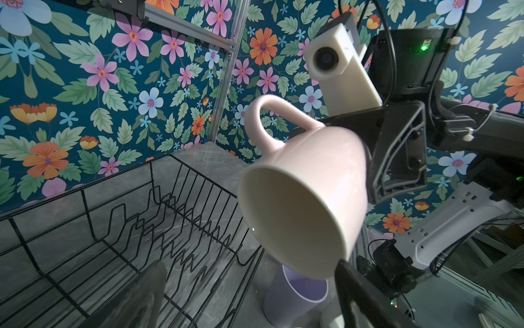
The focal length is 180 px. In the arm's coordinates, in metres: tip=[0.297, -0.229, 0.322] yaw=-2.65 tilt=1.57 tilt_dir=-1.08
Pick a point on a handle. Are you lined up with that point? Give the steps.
Handle: pixel (270, 101)
Spot straight below the gripper: below the picture
Gap right in the picture ≈ -0.008 m
Gap up in the picture ≈ 0.068 m
Picture right, in the arm's axes = (cos(yaw), sin(yaw)) = (cos(-2.65), sin(-2.65)) = (-0.882, -0.472)
Picture up, in the arm's axes = (-sin(yaw), cos(yaw)) = (0.472, -0.882)
Move = gap right * picture right + gap up * picture up = -0.008 * (-0.882, -0.472) + 0.068 * (0.472, -0.882) = (0.039, -0.056) m
Target = tip + move = (0.297, -0.229) + (0.039, -0.056) = (0.336, -0.285) m
Distance to move = sqrt(0.039^2 + (-0.056)^2) = 0.068 m
Lined up (within 0.02 m)? 0.068 >= 0.02, so no
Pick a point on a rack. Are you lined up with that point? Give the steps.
Rack: pixel (79, 242)
Spot straight below the gripper: below the picture
Gap right in the picture ≈ -0.263 m
Gap up in the picture ≈ 0.200 m
Picture right, in the arm's axes = (cos(yaw), sin(yaw)) = (cos(-2.65), sin(-2.65)) = (-0.882, -0.472)
Picture up, in the arm's axes = (-sin(yaw), cos(yaw)) = (0.472, -0.882)
Move = gap right * picture right + gap up * picture up = -0.263 * (-0.882, -0.472) + 0.200 * (0.472, -0.882) = (0.326, -0.052) m
Target = tip + move = (0.297, -0.229) + (0.326, -0.052) = (0.623, -0.281) m
Distance to move = sqrt(0.326^2 + (-0.052)^2) = 0.330 m
Lined up (within 0.02 m)? 0.330 >= 0.02, so no
